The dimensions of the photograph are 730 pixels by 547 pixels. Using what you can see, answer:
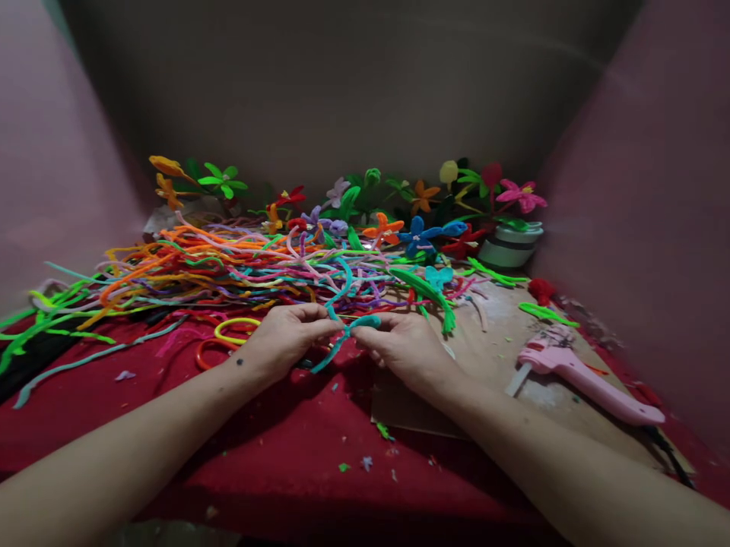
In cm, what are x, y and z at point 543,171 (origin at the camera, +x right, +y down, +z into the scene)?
(30.3, -23.4, 45.7)

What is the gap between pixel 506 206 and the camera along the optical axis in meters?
0.46

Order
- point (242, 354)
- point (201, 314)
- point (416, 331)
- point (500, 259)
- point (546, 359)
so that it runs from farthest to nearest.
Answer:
point (500, 259) → point (201, 314) → point (546, 359) → point (416, 331) → point (242, 354)

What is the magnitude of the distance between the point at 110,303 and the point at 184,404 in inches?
9.31

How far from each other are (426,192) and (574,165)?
209 mm

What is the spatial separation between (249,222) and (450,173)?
417mm

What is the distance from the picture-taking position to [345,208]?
1.447 feet

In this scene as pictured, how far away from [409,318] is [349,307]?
0.14 metres

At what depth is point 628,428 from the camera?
9.84 inches

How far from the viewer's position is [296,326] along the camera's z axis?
0.693 feet

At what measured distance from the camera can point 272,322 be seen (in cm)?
21.4

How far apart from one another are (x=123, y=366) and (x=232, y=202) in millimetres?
436

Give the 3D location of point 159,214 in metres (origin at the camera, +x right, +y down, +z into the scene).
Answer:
(-0.439, -0.167, 0.464)

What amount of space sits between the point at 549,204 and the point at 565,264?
13.4 cm

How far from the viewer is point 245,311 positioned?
1.072 ft

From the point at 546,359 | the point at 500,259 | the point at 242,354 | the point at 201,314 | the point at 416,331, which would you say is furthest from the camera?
the point at 500,259

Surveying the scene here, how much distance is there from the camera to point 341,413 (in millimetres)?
227

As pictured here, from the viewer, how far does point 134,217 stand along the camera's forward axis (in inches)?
16.96

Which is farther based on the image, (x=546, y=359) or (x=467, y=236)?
(x=467, y=236)

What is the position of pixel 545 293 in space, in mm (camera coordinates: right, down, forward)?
(267, 40, 398)

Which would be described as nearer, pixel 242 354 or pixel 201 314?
pixel 242 354

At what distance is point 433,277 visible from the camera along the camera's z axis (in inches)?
15.26
